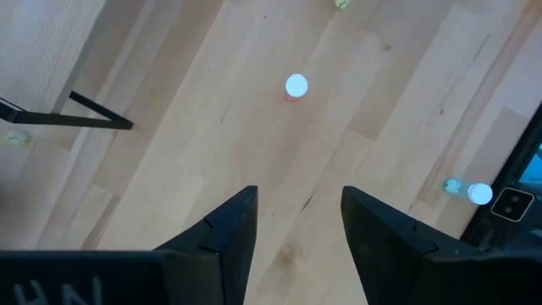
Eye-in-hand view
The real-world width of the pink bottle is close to 2.9 cm.
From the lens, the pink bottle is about 33.4 cm away.
